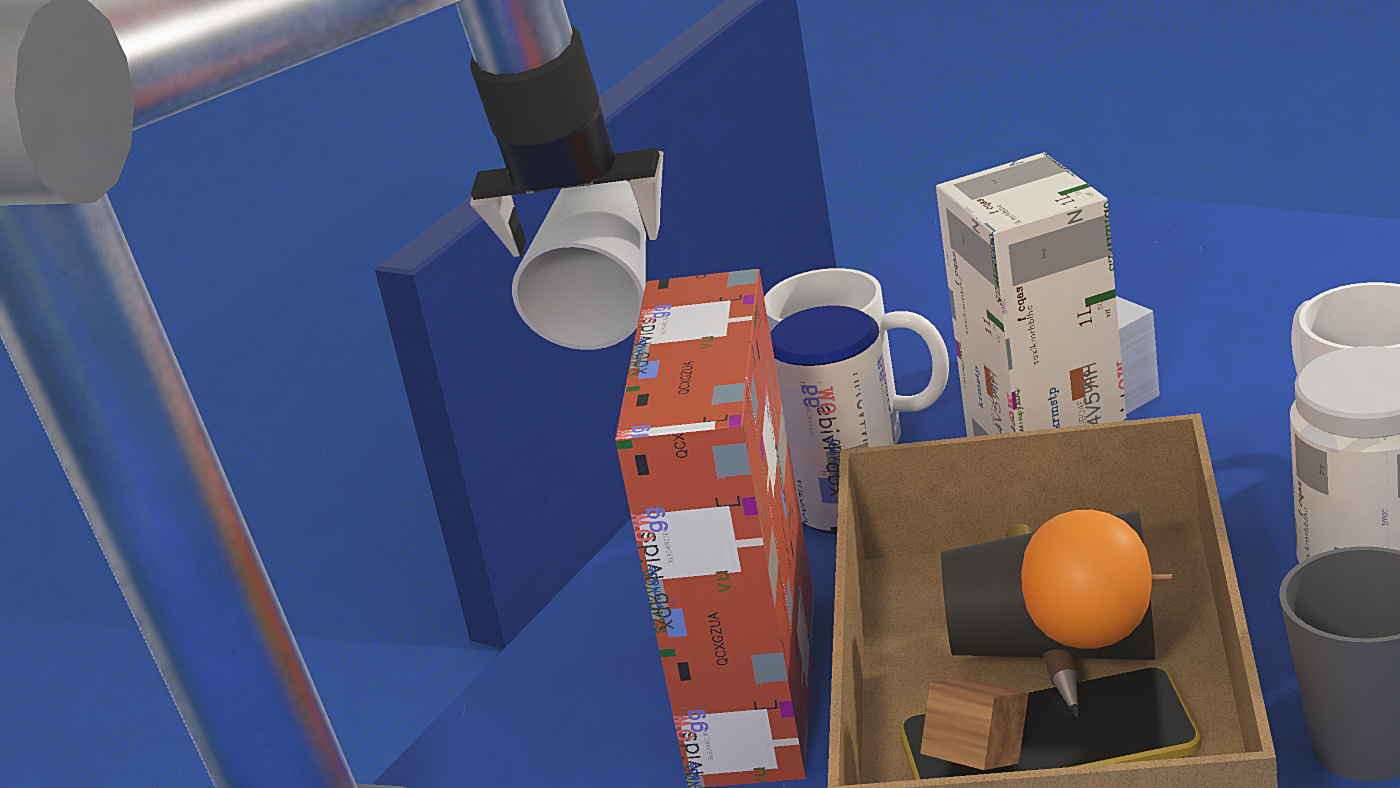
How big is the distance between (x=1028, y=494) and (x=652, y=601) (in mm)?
278

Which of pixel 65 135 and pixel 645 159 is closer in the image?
pixel 65 135

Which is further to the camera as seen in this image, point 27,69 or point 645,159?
point 645,159

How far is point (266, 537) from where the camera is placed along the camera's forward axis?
306.6cm

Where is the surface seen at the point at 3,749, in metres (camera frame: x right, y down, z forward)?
(-0.807, 0.412, 2.747)

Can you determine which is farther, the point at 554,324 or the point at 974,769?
the point at 554,324

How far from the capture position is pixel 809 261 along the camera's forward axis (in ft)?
10.699

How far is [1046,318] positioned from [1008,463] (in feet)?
0.278

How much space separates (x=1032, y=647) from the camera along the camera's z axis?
4.006 feet

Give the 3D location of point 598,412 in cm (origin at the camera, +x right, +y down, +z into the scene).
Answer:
(-12.2, 2.2, 285.5)

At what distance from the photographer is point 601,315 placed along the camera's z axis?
1.364m

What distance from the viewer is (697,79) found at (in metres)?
2.951

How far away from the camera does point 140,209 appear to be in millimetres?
4093

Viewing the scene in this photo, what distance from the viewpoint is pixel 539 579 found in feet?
9.161

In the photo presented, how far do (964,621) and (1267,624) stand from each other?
0.169 meters

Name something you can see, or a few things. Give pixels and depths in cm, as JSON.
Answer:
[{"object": "block", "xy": [974, 723], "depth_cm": 114.6}, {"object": "cup", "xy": [583, 279], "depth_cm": 138.4}]

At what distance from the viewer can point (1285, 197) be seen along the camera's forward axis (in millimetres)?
3431

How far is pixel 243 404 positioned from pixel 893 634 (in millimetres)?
2238
